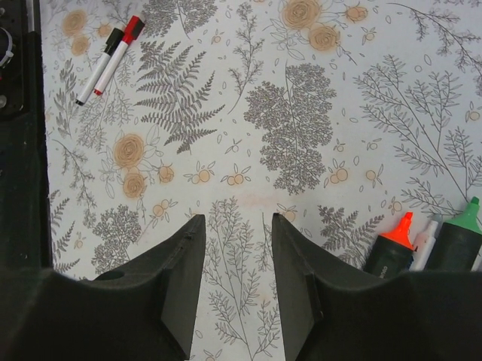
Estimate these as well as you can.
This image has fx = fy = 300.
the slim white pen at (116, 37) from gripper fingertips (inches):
13
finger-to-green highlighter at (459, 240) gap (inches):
7
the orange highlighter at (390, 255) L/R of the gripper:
right
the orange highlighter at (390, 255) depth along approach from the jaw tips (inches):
1
